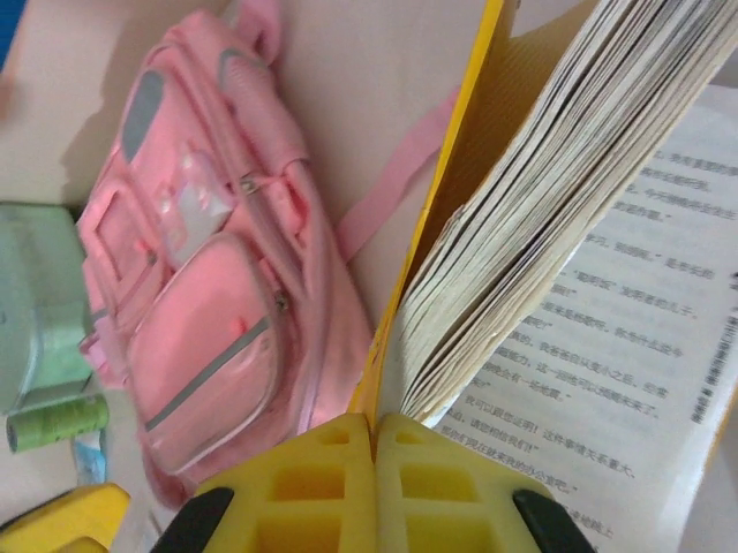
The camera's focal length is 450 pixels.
[request] quick check: the spot at pixel x=736, y=229 or the spot at pixel x=383, y=438 closer to cam?
[reply] spot at pixel x=383, y=438
[request] Find the depth of the spot at pixel x=534, y=324. In millimeters, please. Leave out the unit.
[reply] 226
[request] Quick one: depth of the spot at pixel x=616, y=340 (millimeters)? Leave out the unit.
[reply] 212
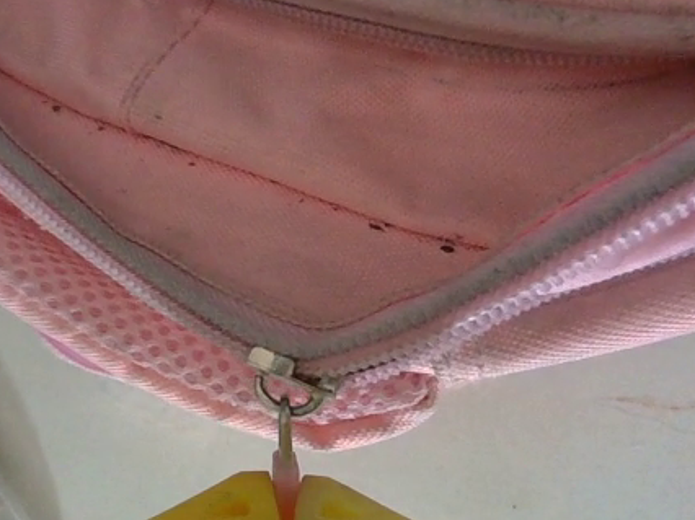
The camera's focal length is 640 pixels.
[request] Find the depth of the spot at pixel x=255, y=392. In millimeters, please. Leave out the unit.
[reply] 110
[request] Quick one: depth of the spot at pixel x=429, y=0 (millimeters)? Leave out the unit.
[reply] 119
